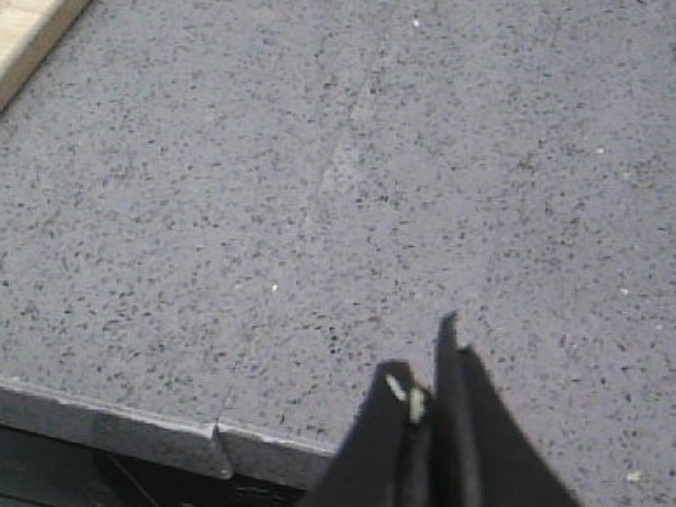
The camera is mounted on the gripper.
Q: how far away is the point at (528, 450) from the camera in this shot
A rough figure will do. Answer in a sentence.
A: The image puts the point at (528, 450) at a depth of 89 mm.
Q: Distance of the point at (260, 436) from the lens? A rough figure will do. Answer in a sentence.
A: Measured from the camera, the point at (260, 436) is 302 mm away.
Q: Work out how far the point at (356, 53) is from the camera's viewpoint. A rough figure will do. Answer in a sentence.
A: The camera is separated from the point at (356, 53) by 415 mm.
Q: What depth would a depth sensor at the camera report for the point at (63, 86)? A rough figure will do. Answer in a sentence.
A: The camera sees the point at (63, 86) at a depth of 419 mm.
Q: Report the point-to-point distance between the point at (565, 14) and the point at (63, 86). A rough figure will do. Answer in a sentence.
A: From the point at (565, 14) to the point at (63, 86) it is 249 mm.
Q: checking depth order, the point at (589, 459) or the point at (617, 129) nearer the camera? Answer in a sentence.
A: The nearer to the camera, of the point at (589, 459) and the point at (617, 129), is the point at (589, 459).
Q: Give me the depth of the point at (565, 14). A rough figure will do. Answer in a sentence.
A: Looking through the camera, the point at (565, 14) is about 422 mm away.
